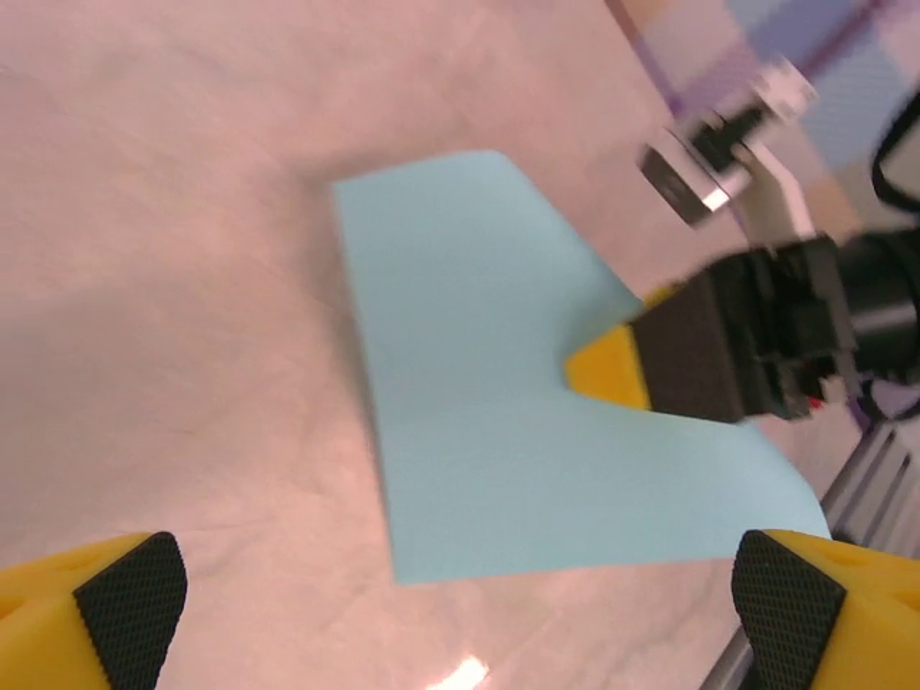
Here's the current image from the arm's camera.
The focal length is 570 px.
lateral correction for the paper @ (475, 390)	Right.
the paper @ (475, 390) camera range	25.7cm.
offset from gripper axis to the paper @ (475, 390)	Right: 1.0cm; down: 5.8cm.
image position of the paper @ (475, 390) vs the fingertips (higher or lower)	Higher.
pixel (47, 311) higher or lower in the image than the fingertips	Higher.
